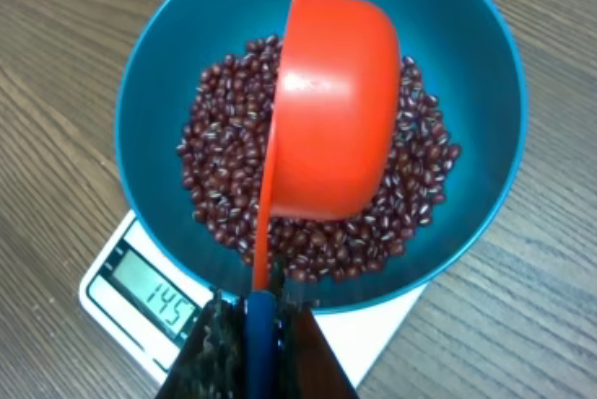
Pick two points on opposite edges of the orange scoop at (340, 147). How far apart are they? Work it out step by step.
Physical span ≈ 2.9 cm
Edge pixels: (270, 137), (386, 154)
Apparent span = sqrt((386 - 270)^2 + (154 - 137)^2) = 117 px
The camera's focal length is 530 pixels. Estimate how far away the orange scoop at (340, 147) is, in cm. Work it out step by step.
Depth = focal length * physical span / apparent span = 530 * 2.9 / 117 = 13.1 cm
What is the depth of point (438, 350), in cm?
26.9
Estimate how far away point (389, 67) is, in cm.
12.8
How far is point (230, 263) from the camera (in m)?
0.234
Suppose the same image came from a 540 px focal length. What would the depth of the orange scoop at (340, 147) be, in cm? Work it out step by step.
Depth = focal length * physical span / apparent span = 540 * 2.9 / 117 = 13.4 cm
